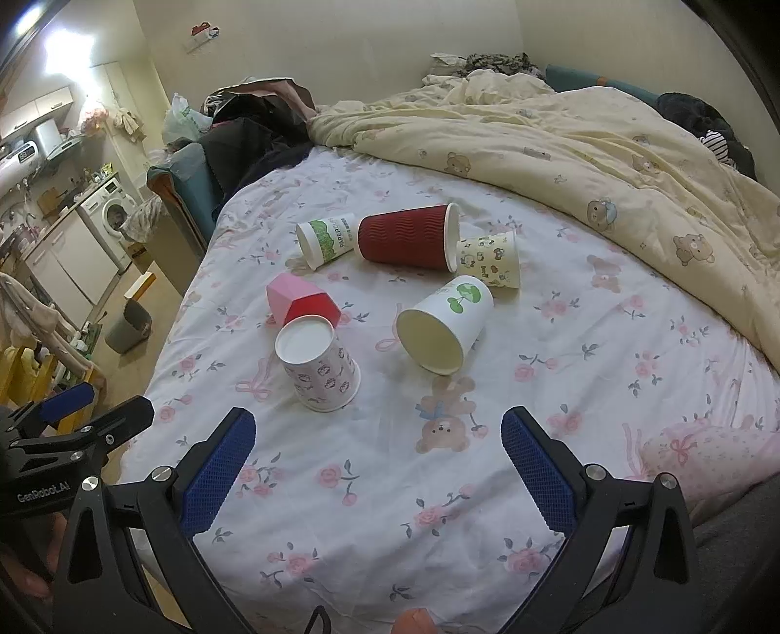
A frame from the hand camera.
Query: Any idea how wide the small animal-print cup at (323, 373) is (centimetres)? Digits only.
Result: 5.4
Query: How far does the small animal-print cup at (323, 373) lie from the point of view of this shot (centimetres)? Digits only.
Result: 24.4
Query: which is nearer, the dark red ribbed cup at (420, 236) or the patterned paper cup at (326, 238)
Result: dark red ribbed cup
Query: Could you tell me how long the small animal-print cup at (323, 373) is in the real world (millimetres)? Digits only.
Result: 92
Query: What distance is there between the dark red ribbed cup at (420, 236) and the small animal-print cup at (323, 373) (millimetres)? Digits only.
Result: 192
